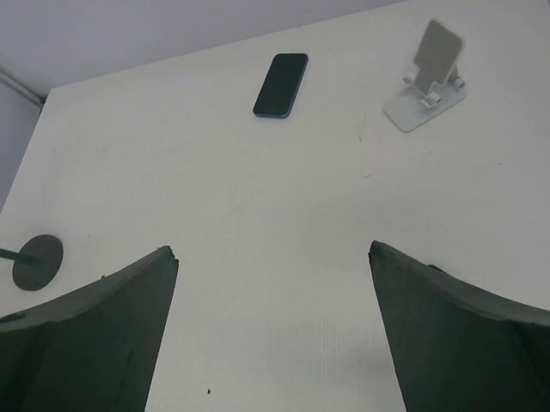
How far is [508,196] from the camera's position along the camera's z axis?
421 mm

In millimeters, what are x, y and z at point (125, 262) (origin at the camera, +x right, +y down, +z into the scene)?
(-262, 90, 580)

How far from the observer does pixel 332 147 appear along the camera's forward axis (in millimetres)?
532

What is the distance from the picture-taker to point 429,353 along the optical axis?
9.3 cm

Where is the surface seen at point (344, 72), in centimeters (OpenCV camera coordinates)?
(11.9, -24.1, 58.1)

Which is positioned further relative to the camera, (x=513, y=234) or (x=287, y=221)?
(x=287, y=221)

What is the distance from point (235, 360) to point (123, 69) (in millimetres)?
736

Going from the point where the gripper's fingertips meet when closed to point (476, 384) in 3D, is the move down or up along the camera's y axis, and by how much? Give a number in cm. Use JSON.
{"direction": "down", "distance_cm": 2.0}

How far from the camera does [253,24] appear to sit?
0.682 m

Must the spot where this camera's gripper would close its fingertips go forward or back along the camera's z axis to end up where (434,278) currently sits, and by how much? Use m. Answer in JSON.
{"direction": "back", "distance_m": 0.051}

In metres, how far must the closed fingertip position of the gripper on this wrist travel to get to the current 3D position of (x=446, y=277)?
0.072

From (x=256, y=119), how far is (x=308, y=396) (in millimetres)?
446

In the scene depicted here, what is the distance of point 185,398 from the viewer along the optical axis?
460 mm

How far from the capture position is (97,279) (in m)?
0.586

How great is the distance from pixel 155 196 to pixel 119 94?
317 millimetres

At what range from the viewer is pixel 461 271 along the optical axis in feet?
1.339

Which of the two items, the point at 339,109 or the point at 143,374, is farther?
the point at 339,109

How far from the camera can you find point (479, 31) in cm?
52.7

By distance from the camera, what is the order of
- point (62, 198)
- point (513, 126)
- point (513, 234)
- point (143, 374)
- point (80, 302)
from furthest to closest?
point (62, 198)
point (513, 126)
point (513, 234)
point (143, 374)
point (80, 302)

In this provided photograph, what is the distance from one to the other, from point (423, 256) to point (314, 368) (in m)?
0.200

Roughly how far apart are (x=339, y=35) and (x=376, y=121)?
21.2cm

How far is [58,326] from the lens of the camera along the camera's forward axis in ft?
0.226

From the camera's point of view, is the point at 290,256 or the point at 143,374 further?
the point at 290,256

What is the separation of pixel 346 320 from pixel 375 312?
0.038 meters

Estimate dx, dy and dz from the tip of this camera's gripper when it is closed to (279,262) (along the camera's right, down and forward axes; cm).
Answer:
(0.7, 5.8, 33.9)

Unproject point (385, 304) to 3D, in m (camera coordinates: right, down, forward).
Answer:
(0.042, 0.036, 0.129)

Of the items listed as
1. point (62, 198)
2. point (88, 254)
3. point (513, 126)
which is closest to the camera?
point (513, 126)
